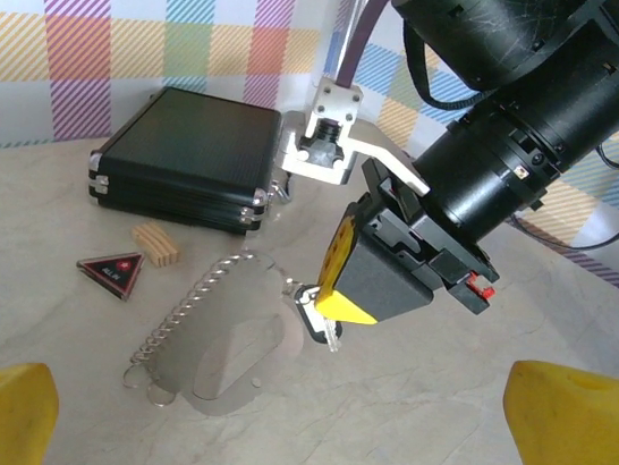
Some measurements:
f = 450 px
* **forward gap from the fingertips along the approach axis to the keys:** 16.2 cm.
* **range to the red-and-black triangular tag from gripper tips:** 38.2 cm.
* **the keys horizontal side vs hand:** Right.
* **gripper advance to level with the small wooden block:** 35.0 cm.
